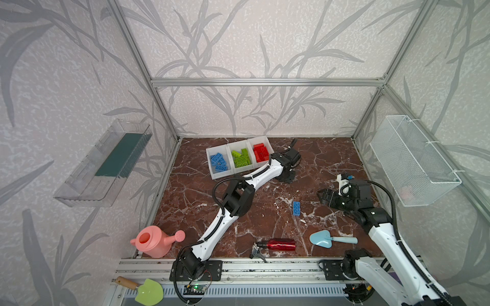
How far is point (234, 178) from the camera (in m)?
0.645
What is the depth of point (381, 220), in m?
0.544
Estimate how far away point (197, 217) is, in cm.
89.8
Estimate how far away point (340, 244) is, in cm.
81.6
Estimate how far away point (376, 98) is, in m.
1.021
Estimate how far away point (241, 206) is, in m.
0.628
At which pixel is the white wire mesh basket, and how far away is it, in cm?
(411, 174), 80.2 cm
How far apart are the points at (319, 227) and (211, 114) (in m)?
0.854
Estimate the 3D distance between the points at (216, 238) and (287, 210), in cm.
38.9
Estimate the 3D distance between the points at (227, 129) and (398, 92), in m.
0.944
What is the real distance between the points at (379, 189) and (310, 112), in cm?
58.4
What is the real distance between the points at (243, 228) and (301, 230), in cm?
26.8
